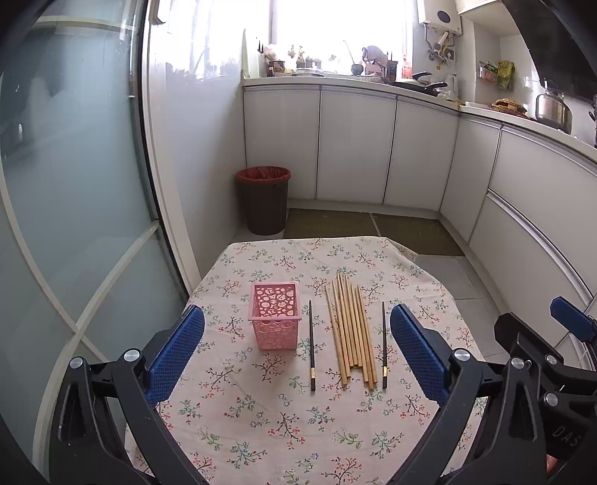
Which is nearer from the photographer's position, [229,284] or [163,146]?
[163,146]

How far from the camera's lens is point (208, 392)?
296 mm

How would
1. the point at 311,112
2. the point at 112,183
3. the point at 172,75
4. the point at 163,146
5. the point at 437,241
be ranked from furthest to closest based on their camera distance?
the point at 437,241
the point at 311,112
the point at 172,75
the point at 163,146
the point at 112,183

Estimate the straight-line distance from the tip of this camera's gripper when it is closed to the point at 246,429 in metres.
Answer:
0.28

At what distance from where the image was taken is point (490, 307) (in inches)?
28.58

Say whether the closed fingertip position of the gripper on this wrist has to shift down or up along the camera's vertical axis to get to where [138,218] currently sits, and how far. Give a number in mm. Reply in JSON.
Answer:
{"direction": "up", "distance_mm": 81}

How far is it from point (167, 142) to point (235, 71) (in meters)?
0.80

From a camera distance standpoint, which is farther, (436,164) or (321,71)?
(321,71)

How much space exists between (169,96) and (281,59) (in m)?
1.30

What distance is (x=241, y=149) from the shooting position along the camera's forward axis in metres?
1.13

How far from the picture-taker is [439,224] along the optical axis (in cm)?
128.3

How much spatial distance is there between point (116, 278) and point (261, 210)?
0.85 metres

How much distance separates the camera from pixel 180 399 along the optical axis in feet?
0.90

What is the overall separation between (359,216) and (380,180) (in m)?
0.25

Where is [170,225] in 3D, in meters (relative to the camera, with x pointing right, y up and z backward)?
(-0.255, 0.038, -0.408)

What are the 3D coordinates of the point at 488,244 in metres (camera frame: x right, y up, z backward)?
(0.870, 0.000, -0.789)

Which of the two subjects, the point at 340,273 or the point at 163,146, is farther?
the point at 340,273

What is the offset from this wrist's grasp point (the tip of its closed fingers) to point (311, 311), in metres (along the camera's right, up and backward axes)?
(0.026, -0.100, -0.322)

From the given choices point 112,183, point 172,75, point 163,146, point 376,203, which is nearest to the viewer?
point 112,183

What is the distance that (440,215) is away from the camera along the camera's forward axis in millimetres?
1292

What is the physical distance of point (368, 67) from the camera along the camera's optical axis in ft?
4.10

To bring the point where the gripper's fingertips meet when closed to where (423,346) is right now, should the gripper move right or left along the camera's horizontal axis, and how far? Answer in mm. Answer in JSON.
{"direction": "right", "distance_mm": 49}

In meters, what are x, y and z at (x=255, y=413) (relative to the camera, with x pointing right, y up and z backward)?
(-0.066, -0.254, -0.274)

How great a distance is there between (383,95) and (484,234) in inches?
33.41

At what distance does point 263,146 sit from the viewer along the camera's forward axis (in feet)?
3.82

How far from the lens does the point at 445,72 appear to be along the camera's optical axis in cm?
112.4

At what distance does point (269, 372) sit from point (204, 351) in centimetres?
12.7
